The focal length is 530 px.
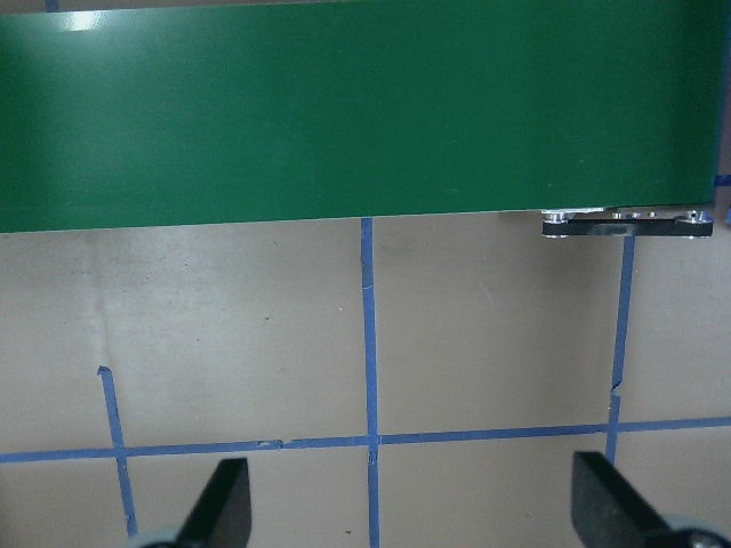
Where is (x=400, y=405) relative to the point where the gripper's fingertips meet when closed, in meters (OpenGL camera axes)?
(0.019, -0.070, -0.353)

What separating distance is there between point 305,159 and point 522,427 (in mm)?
336

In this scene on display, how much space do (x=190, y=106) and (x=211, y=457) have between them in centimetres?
33.2

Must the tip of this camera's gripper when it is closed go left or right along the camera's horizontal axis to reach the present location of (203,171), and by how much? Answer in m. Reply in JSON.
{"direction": "left", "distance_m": 0.132}

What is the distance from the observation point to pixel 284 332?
1.614ft

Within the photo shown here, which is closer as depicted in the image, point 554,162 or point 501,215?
point 554,162

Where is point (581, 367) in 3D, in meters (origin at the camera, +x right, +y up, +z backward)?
(0.205, -0.089, -0.510)

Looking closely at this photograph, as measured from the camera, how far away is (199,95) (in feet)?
1.237

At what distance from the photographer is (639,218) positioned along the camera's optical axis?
0.414 metres

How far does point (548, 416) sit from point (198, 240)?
37.2cm

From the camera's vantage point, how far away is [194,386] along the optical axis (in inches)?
19.75

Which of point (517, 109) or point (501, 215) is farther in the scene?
point (501, 215)

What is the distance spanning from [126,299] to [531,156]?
36.6 centimetres

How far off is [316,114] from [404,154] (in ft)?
0.228

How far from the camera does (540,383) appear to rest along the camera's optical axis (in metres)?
0.513

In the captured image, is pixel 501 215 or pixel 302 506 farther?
pixel 302 506

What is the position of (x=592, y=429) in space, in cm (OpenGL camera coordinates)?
(22.2, -15.5, -52.7)

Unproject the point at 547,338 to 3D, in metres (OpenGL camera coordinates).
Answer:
(0.170, -0.061, -0.502)

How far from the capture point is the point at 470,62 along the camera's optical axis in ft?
1.224

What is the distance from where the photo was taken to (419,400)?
0.512 m

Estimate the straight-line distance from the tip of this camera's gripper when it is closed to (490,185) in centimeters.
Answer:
27.5

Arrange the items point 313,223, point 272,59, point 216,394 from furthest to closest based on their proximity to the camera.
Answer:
point 216,394 → point 313,223 → point 272,59

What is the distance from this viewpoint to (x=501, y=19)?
366mm

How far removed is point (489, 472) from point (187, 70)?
45.3 cm

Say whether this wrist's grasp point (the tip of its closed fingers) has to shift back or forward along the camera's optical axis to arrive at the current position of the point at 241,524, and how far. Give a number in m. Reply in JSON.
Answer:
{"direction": "back", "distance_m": 0.023}

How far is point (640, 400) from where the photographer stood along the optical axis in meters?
0.521

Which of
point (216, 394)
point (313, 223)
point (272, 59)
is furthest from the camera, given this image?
point (216, 394)
